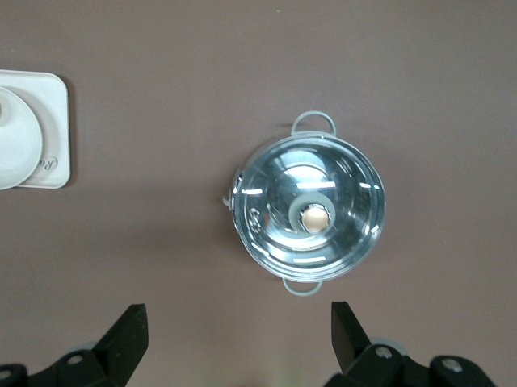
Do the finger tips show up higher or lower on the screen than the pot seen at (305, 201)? lower
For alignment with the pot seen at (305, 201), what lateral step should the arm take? right by 8.0 cm
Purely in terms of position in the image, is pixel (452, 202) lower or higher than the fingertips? higher
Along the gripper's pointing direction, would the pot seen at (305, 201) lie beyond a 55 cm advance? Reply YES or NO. NO
